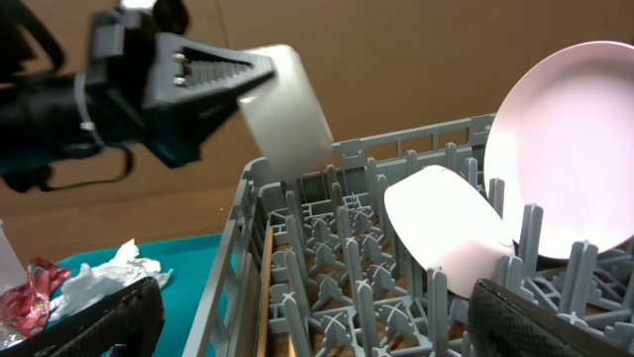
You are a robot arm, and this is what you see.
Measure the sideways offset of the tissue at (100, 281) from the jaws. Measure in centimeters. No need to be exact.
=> 26 centimeters left, approximately.
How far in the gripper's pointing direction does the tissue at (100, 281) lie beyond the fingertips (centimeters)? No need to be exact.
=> About 22 centimeters, forward only.
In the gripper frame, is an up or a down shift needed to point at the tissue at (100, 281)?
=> Move down.
